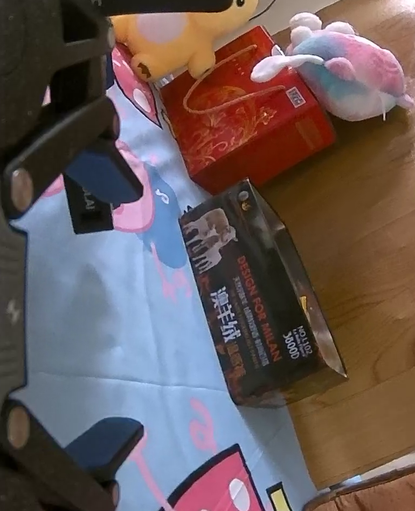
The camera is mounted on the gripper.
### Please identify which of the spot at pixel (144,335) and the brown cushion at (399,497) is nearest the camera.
The spot at pixel (144,335).

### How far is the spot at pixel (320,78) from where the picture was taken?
46.1 centimeters.

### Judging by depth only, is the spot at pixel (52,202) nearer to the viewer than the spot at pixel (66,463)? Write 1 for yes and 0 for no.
0

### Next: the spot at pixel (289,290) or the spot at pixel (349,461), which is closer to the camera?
The spot at pixel (289,290).

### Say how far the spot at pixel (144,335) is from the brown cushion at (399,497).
34.0 centimeters.

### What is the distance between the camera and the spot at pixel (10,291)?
5.5 centimeters.

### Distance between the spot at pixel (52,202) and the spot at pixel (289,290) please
19.4 centimeters.

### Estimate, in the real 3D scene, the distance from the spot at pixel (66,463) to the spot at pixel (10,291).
3.5 centimeters.

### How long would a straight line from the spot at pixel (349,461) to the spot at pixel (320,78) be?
47.2 centimeters.

